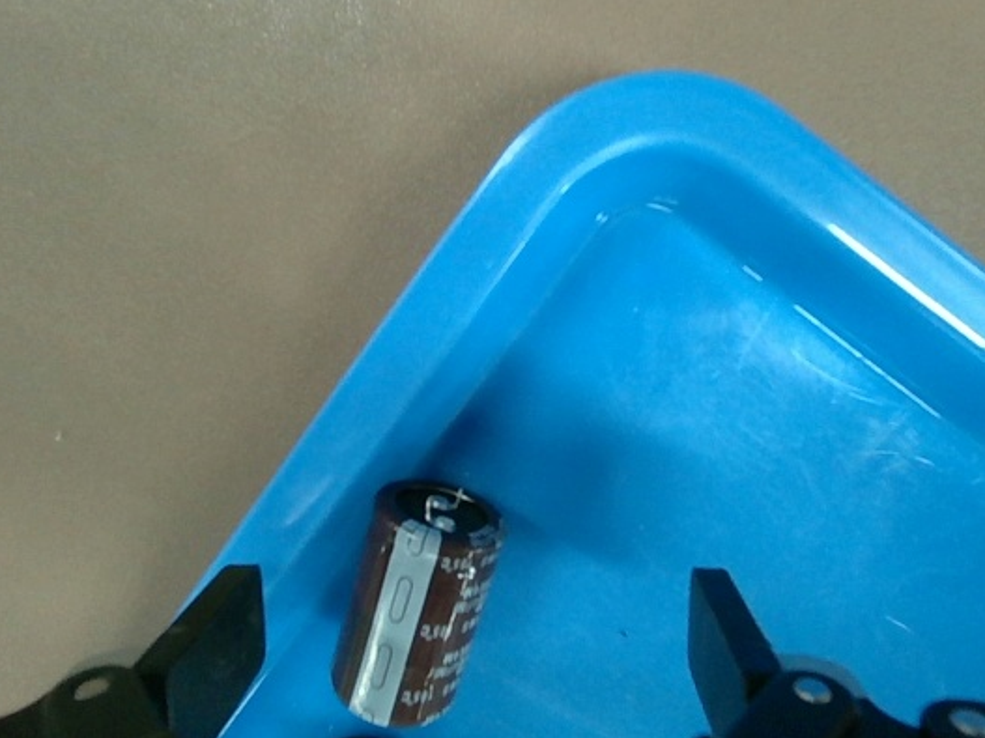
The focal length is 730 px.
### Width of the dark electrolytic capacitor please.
Approximately 1 inch.

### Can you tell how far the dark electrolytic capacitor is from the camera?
Close to 6 inches.

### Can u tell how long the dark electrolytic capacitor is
Looks like 2 inches.

